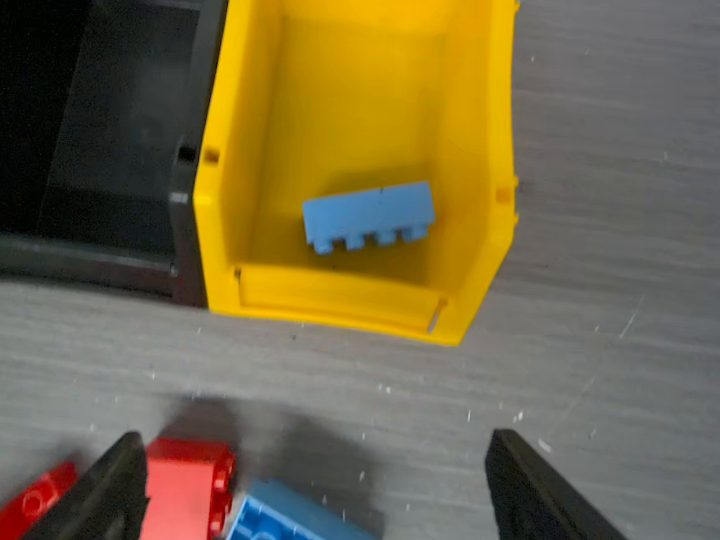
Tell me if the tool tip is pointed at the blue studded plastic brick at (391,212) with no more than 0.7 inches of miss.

No.

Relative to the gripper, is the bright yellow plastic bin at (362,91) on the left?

No.

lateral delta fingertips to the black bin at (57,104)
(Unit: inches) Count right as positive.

-6.2

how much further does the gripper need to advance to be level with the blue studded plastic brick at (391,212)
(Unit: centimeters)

11.9

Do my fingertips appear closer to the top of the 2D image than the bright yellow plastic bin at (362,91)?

No.

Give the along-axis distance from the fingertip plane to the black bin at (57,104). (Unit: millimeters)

175

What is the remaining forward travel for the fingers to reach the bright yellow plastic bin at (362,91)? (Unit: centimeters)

19.1

